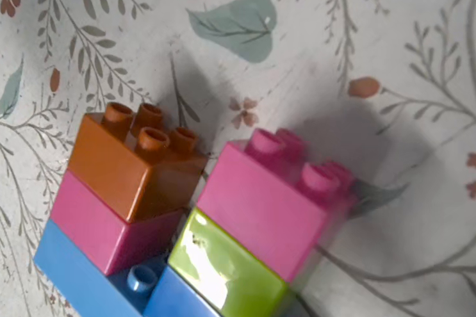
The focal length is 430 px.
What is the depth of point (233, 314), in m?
0.12
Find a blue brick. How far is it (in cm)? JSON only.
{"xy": [109, 306], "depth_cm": 13.9}
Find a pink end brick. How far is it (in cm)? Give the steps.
Location: (280, 202)
Endpoints: (239, 241), (304, 159)
Size in the image = √((304 - 239)² + (241 - 159)²) = 105 px
Real size ≈ 2.6 cm
Depth = focal length · real size / size in the image = 430 · 2.6 / 105 = 10.6 cm
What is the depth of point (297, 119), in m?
0.13
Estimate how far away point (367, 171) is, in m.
0.12
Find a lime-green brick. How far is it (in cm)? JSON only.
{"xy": [225, 274], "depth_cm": 11.6}
